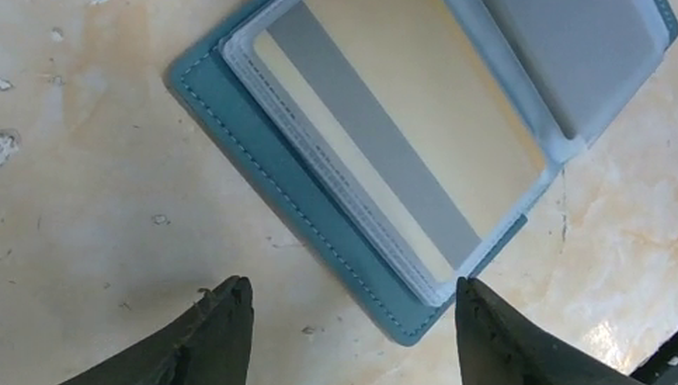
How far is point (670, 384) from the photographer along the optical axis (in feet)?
0.748

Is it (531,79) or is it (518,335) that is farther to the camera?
(531,79)

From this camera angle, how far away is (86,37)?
14.5cm

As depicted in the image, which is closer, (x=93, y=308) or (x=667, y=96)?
(x=93, y=308)

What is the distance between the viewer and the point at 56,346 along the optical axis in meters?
0.142

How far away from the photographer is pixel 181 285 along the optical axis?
0.506ft

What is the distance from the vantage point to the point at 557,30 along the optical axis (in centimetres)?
19.0

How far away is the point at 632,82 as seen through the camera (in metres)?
0.206

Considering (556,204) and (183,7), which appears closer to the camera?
(183,7)

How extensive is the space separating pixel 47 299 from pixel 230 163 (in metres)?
0.055

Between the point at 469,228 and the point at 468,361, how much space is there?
59 millimetres

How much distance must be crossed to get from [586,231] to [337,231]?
0.098 metres

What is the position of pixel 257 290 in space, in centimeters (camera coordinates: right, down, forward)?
(-2.2, 2.6, 16.2)

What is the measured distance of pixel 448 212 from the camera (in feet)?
0.581

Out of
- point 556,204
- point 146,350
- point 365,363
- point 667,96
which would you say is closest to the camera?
point 146,350

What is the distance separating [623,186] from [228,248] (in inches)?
5.75

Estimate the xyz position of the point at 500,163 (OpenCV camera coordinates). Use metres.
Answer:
(0.050, -0.009, 0.186)

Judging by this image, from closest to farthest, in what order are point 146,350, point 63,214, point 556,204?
point 146,350 < point 63,214 < point 556,204

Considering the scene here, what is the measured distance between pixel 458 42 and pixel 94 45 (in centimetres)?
9.8

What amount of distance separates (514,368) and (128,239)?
98mm

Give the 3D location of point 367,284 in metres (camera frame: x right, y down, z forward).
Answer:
(0.008, 0.026, 0.172)

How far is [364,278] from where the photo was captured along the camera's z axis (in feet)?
0.563

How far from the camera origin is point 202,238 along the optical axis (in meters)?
0.156
